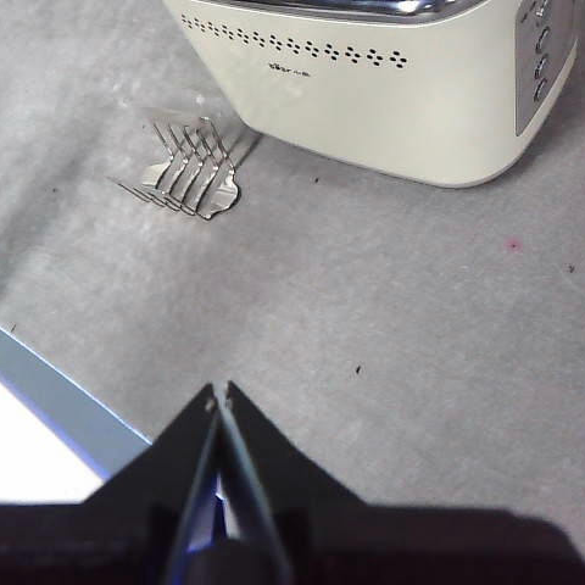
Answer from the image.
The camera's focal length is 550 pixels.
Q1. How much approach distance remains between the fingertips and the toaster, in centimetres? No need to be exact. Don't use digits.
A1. twenty-three centimetres

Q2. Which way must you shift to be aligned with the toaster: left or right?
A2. right

